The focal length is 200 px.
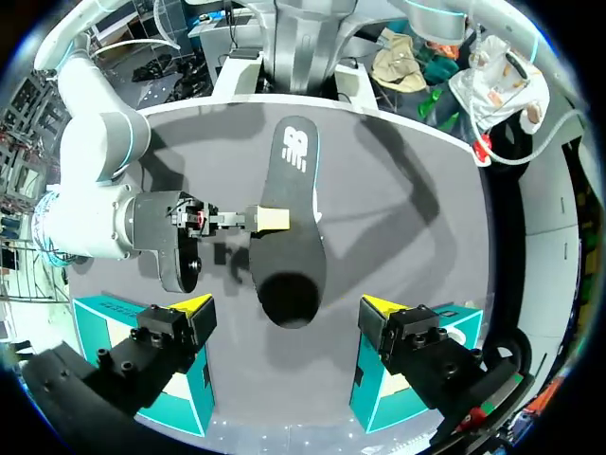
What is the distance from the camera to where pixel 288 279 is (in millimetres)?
223

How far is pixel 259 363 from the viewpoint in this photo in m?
0.407

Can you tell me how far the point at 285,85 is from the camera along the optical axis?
2.512 feet

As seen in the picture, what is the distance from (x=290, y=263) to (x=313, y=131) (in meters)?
0.164

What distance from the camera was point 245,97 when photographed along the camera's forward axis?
52.1cm

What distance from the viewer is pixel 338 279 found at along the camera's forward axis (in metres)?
0.462

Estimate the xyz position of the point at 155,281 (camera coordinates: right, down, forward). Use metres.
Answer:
(-0.358, 0.140, 0.409)

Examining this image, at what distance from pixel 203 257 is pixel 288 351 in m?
0.306

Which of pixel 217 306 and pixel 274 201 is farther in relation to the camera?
pixel 217 306

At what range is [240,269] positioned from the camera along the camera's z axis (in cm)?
44.1

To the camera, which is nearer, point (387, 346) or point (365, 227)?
point (387, 346)

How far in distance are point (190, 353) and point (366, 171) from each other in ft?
1.808

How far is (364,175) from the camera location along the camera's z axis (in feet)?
1.679

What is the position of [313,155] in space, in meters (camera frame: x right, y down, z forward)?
(0.022, -0.084, 0.230)

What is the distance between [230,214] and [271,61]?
0.852 metres

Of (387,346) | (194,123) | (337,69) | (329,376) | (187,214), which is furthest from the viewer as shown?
(337,69)

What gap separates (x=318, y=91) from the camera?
822mm

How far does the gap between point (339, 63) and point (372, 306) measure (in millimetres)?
1278

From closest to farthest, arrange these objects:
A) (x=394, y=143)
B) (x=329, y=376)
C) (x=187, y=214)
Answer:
1. (x=187, y=214)
2. (x=329, y=376)
3. (x=394, y=143)

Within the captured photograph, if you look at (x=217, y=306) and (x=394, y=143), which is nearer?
(x=217, y=306)

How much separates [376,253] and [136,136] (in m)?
0.566

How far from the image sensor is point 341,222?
1.587 ft

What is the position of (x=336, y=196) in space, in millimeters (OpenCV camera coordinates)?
(103, -74, 493)
